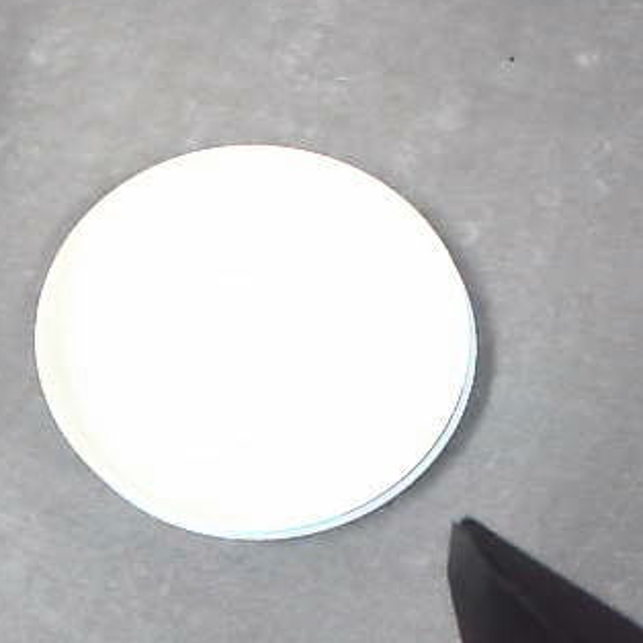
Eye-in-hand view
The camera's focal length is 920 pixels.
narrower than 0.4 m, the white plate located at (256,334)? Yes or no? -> Yes
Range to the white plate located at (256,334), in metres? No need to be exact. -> 0.46 m
